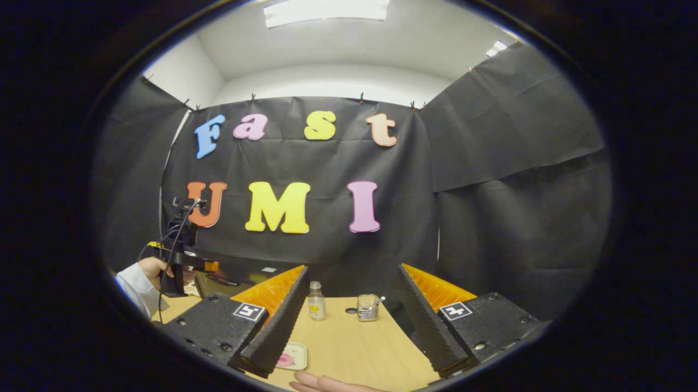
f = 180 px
Query: For my depth test, please say which of pixel (476, 215) and pixel (330, 218) is the farther object. Use a full sentence.
Result: As for pixel (476, 215) and pixel (330, 218), the farther away is pixel (330, 218).
Query: How far does the camera sit from pixel (335, 207)? Use a full sentence.
Result: Pixel (335, 207) is at a depth of 36.4 inches.
Query: Please estimate how far pixel (318, 175) lies from pixel (417, 151). Use a full sentence.
Result: A straight line from pixel (318, 175) to pixel (417, 151) would be 26.0 inches long.
Query: Pixel (255, 232) from pixel (476, 215), distance? Use a full sentence.
Result: From pixel (255, 232) to pixel (476, 215) it is 44.5 inches.
Query: What distance separates pixel (417, 151) from the camera? Use a full sentence.
Result: Pixel (417, 151) sits 41.8 inches from the camera.
Query: What is the depth value of pixel (282, 191)? Use a full sentence.
Result: In this image, the depth of pixel (282, 191) is roughly 35.5 inches.
Query: How far away from the viewer does pixel (255, 232) sit? Use a full sentence.
Result: The range from the camera to pixel (255, 232) is 32.9 inches.
